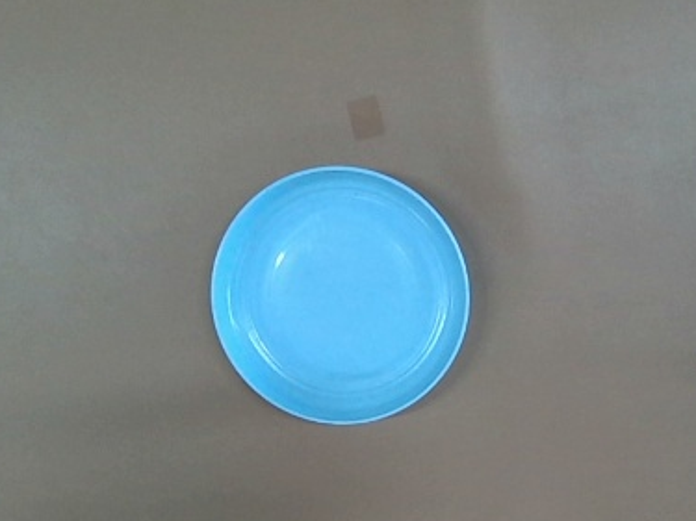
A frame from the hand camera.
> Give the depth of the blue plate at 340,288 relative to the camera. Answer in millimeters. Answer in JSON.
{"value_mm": 568}
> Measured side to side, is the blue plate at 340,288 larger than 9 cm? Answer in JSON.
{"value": true}
